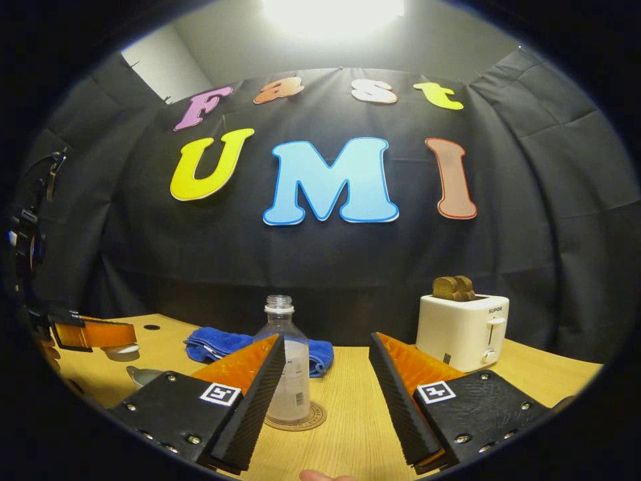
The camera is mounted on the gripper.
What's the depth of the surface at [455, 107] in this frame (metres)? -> Maybe 0.594 m.
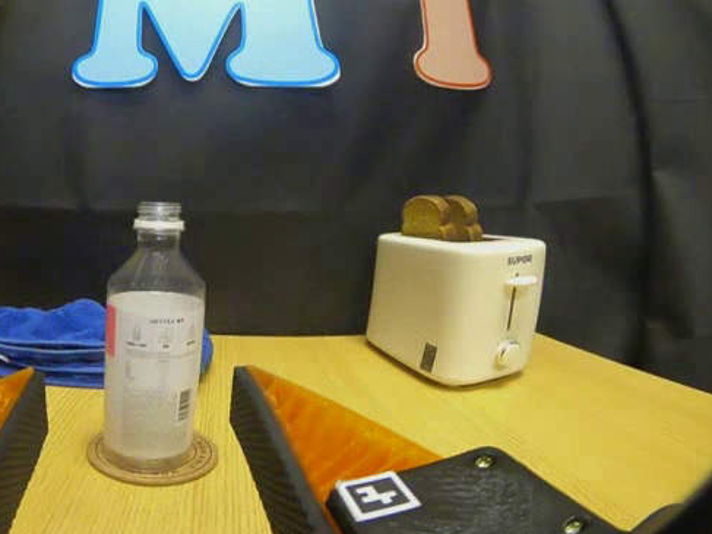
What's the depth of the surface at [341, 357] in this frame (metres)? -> Maybe 0.557 m.
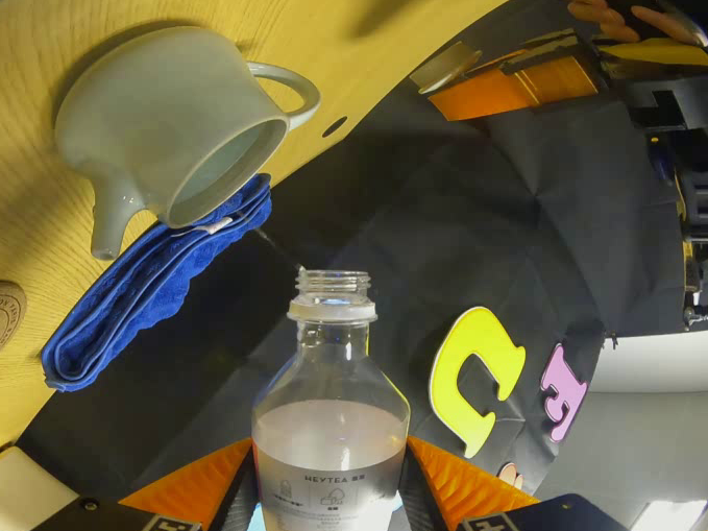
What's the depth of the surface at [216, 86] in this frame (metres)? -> Maybe 0.088 m.
